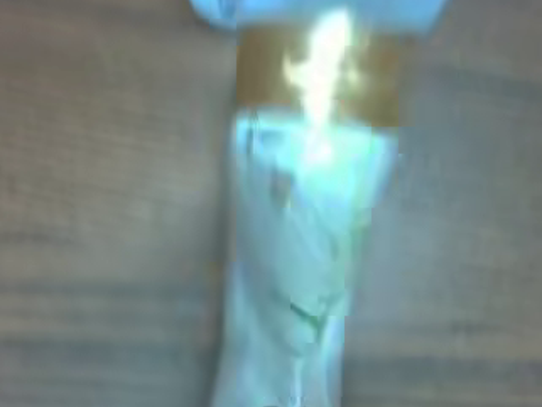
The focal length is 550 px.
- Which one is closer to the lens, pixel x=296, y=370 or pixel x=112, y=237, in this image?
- pixel x=296, y=370
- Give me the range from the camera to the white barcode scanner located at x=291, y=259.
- 15.4 centimetres
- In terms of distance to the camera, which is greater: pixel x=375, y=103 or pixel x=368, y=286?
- pixel x=368, y=286
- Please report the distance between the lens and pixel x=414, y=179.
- 21.4 centimetres
